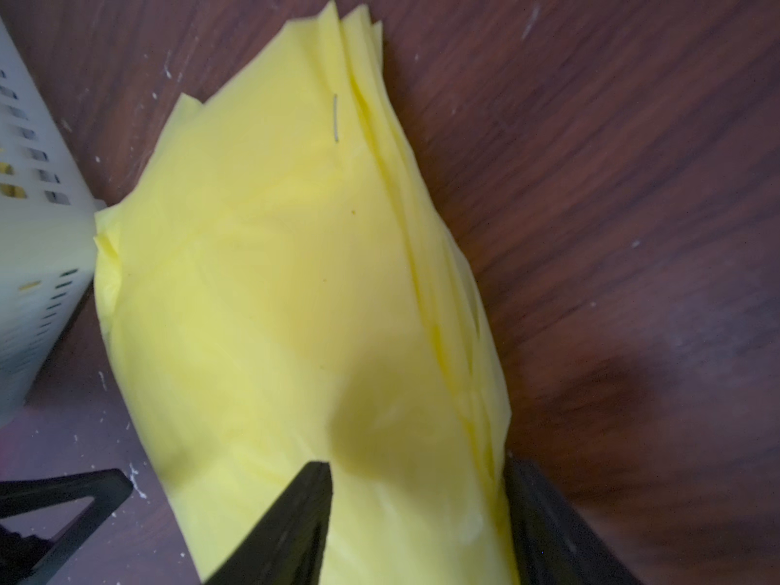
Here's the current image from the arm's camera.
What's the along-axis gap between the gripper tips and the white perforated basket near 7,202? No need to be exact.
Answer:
7cm
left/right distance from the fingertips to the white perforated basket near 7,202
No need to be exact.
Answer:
left 16cm
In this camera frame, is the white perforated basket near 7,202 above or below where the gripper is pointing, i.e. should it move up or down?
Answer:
up
